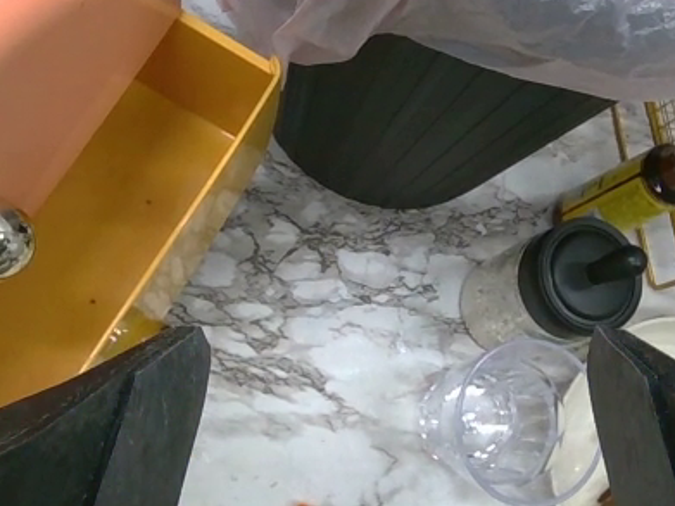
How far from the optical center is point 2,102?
17.5 cm

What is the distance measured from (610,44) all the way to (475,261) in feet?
0.91

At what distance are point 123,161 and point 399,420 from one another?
8.50 inches

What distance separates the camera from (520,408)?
0.40 meters

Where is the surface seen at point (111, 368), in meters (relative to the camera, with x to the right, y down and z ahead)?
(-0.038, 0.020, 0.120)

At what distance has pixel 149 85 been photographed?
1.043 feet

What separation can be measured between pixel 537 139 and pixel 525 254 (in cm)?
7.1

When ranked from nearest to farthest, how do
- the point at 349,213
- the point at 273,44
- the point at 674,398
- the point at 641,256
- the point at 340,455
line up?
the point at 674,398 → the point at 273,44 → the point at 641,256 → the point at 340,455 → the point at 349,213

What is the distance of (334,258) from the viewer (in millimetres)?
424

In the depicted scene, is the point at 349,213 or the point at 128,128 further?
the point at 349,213

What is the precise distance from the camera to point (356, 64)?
0.27 metres

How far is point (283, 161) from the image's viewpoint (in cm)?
43.2

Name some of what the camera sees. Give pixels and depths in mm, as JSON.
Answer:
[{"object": "bread box", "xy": [42, 180], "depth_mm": 218}]

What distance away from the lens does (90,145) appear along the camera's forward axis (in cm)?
31.0

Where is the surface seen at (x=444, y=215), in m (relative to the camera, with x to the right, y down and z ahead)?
(0.071, -0.025, 0.445)

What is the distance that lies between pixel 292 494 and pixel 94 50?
27.1cm

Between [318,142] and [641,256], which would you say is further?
[318,142]

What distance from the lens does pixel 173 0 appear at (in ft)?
0.80
